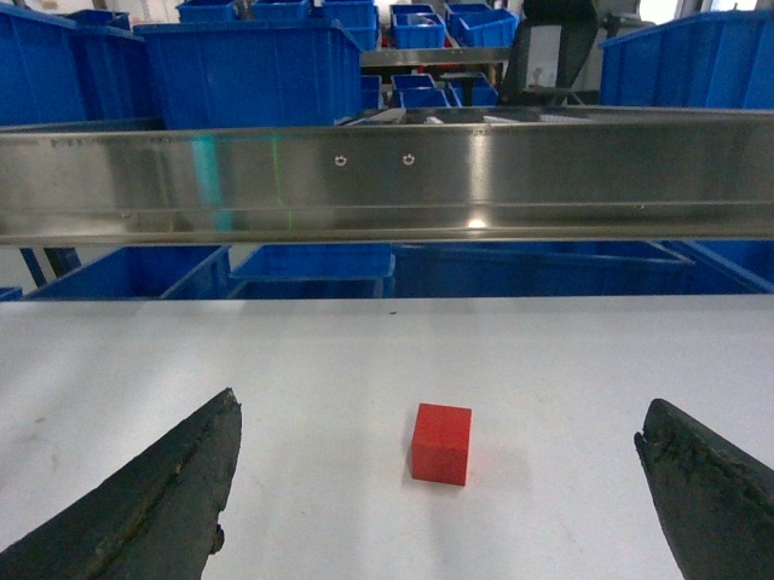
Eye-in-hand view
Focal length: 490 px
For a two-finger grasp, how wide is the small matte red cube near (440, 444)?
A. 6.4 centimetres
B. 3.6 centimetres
B
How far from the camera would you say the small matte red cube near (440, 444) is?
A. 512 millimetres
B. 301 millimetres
B
